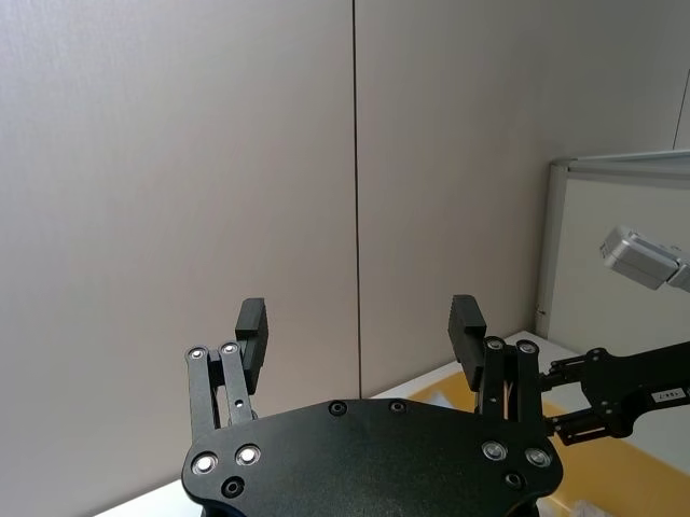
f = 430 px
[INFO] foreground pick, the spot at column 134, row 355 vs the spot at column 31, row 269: the spot at column 31, row 269
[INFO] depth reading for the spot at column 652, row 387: 0.327 m
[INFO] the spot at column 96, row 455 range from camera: 0.461 m
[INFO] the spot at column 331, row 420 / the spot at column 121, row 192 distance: 0.388 m
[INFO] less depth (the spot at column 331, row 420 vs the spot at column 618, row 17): the spot at column 331, row 420
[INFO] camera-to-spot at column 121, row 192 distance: 0.420 m
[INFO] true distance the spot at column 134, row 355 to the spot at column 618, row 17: 1.008 m
